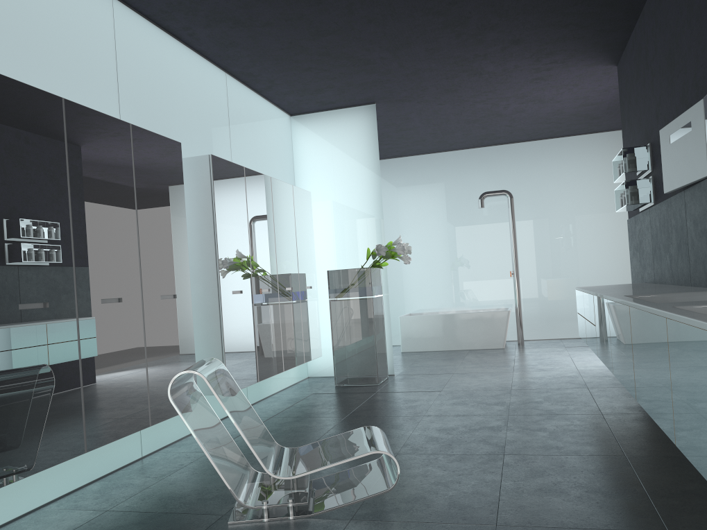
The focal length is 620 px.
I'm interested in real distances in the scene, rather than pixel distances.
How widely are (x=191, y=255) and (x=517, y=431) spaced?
326cm

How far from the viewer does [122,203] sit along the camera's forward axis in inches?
171

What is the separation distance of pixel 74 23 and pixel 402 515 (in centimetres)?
414

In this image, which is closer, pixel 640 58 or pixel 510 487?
pixel 510 487

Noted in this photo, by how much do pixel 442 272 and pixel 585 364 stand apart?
4284mm

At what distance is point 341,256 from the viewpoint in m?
8.69

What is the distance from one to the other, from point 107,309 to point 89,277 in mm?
269

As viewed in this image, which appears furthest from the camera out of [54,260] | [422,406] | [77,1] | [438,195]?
[438,195]

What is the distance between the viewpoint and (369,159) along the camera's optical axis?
8599 millimetres

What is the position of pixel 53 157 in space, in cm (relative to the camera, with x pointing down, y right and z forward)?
(-65, -181, 373)

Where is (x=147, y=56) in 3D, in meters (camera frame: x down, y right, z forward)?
(-1.85, -1.83, 5.51)

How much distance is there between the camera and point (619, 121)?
35.0 ft

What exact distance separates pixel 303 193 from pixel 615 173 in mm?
3745

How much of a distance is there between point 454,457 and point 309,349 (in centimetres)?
366

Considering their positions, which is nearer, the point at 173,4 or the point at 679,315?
the point at 679,315

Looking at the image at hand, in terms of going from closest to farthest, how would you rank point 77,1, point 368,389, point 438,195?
point 77,1
point 368,389
point 438,195

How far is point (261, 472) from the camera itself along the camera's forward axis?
402cm

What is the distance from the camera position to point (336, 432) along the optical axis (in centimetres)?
538

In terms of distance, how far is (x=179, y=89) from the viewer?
5.99 meters

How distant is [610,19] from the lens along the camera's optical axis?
20.6 ft

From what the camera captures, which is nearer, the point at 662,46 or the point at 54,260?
the point at 54,260

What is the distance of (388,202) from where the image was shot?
12.4 meters

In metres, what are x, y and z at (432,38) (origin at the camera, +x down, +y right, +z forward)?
(-2.36, 0.82, 6.46)
